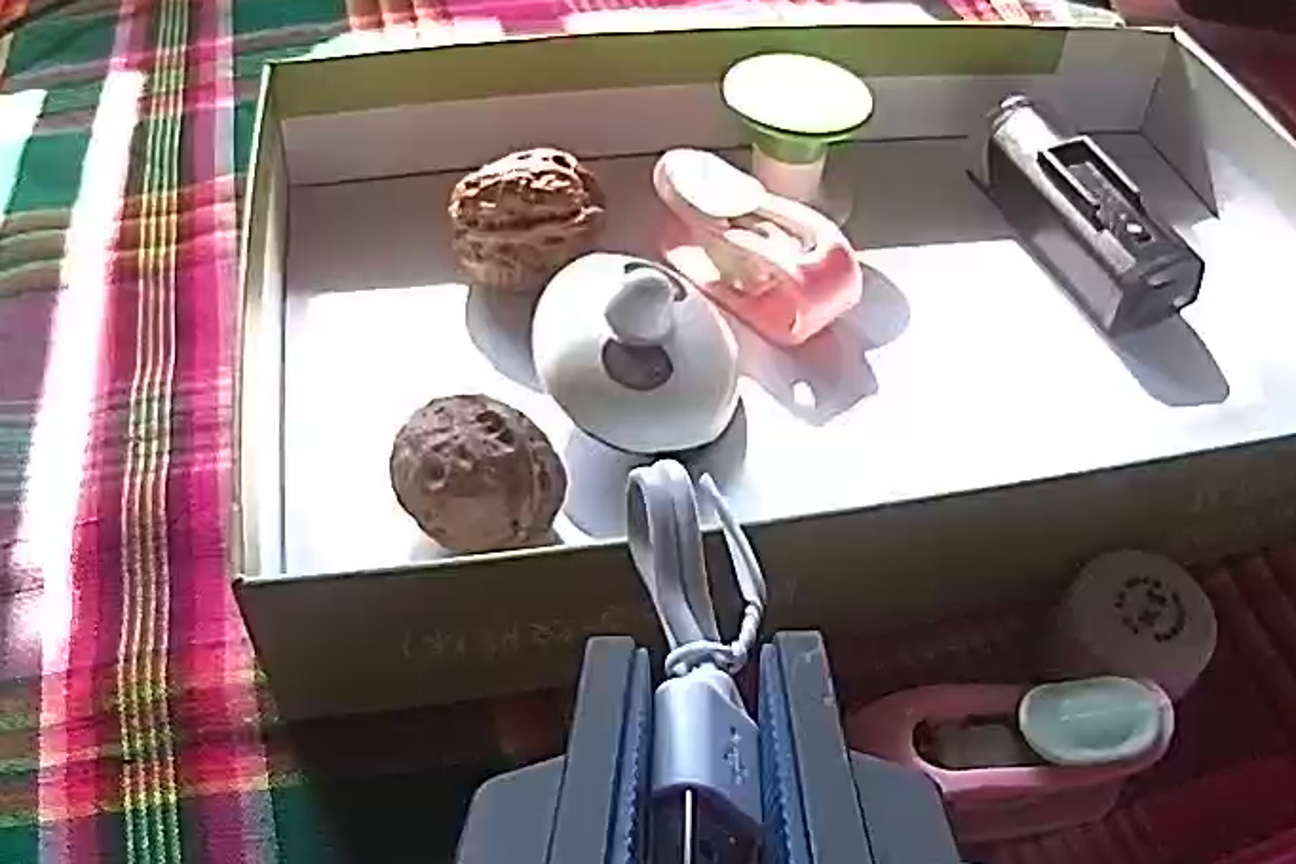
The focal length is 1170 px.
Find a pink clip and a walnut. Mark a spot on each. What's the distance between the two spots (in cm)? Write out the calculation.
Pink clip: pixel (757, 253), depth: about 23.4 cm
Walnut: pixel (472, 466), depth: about 18.0 cm
Offset across the image: about 6.1 cm
Depth offset = 23.4 - 18.0 = 5.4 cm
Straight-line distance = sqrt(offset across the image^2 + depth offset^2) = sqrt(6.1^2 + 5.4^2) = 8.1 cm
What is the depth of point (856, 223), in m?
0.277
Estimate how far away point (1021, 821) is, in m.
0.162
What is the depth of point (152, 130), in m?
0.286
